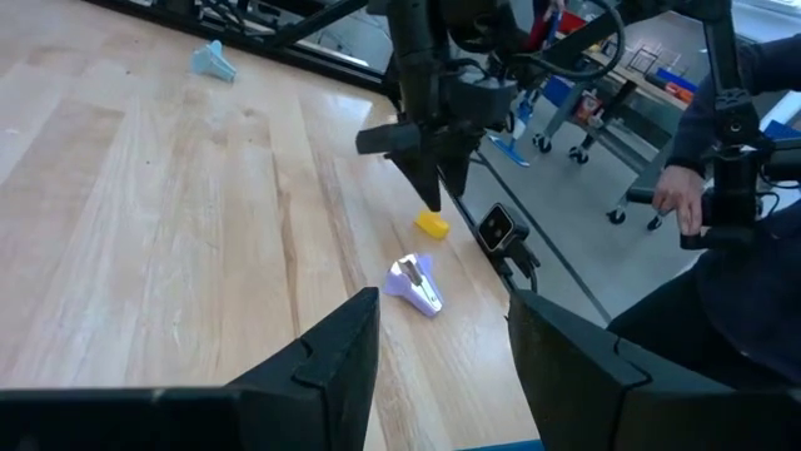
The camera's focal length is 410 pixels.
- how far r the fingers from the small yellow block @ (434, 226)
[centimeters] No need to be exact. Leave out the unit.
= 34
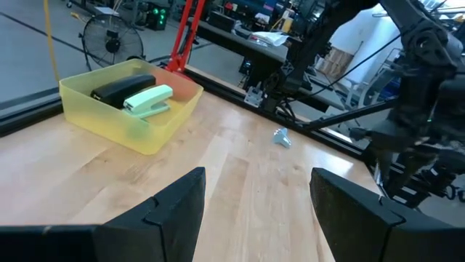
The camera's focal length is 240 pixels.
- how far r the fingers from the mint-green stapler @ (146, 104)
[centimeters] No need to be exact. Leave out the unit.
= 43
